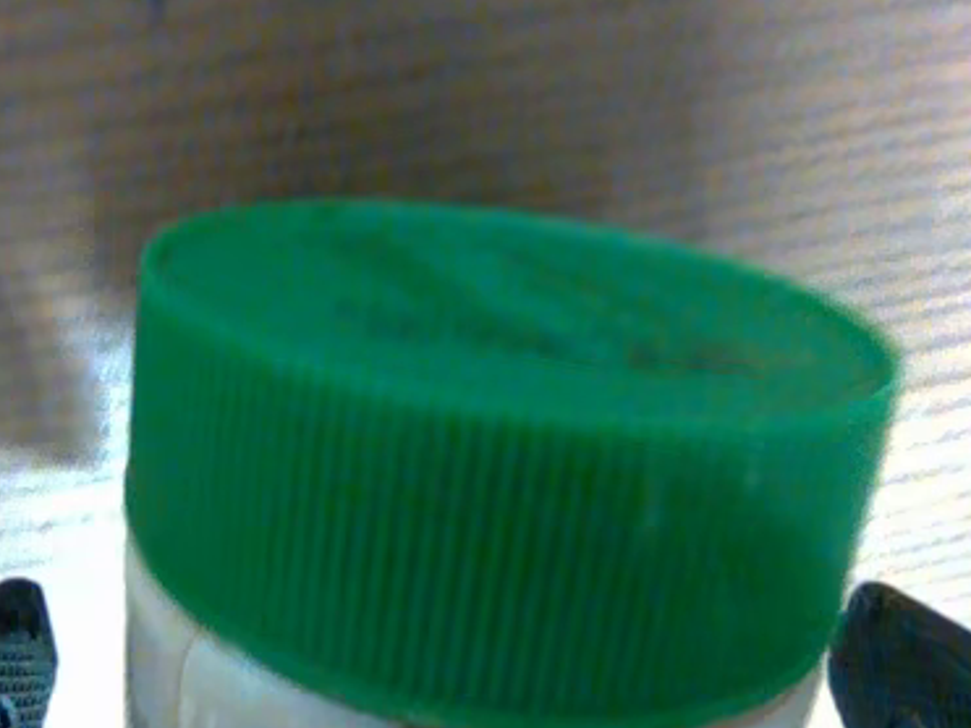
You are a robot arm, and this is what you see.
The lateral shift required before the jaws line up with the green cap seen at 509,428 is 0.007m to the right.
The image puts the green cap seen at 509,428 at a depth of 0.065m.
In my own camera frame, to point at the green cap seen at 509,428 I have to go up.
